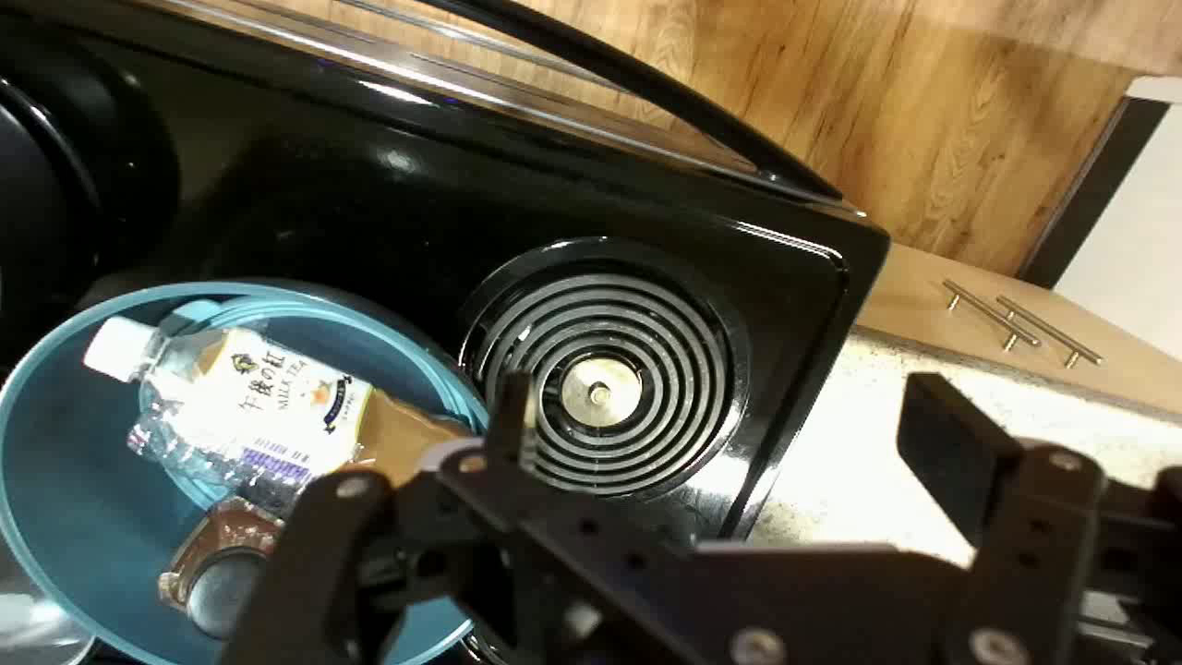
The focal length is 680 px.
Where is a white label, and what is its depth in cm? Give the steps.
Location: (281, 405)
Edge pixels: (252, 467), (302, 356)
Span in pixels = sqrt((302 - 252)^2 + (467 - 356)^2) = 122 px
True span ≈ 7.0 cm
Distance = focal length * true span / span in pixels = 680 * 7.0 / 122 = 39.0 cm
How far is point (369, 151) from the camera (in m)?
0.435
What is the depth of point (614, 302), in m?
0.485
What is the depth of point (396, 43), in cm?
46.1
